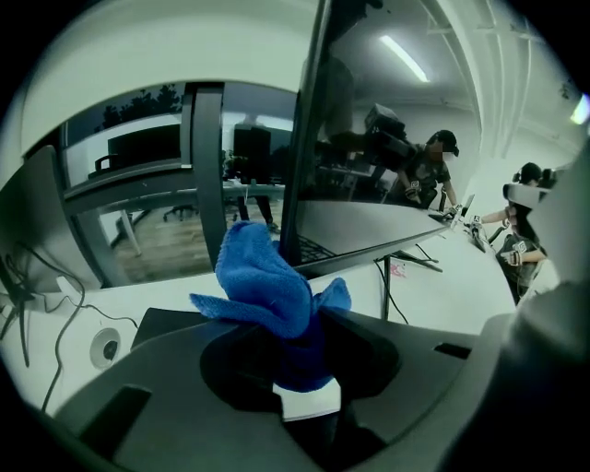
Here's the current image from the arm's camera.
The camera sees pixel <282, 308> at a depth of 8.2 cm.
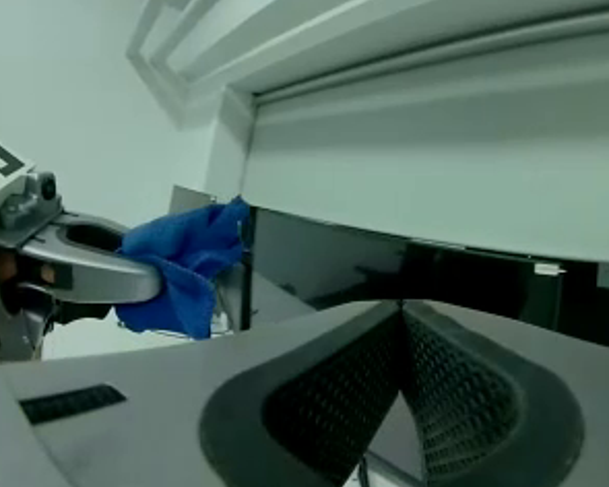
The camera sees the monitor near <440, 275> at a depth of 37.8 cm.
